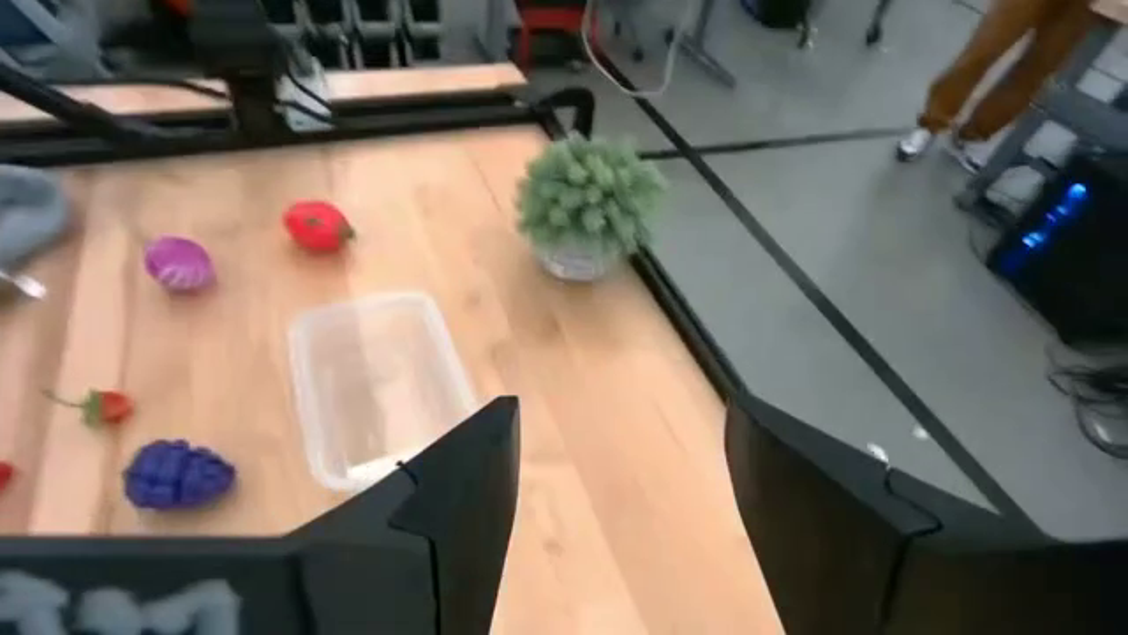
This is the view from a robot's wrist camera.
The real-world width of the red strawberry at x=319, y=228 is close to 0.060 meters.
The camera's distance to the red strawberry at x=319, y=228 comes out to 0.570 meters.
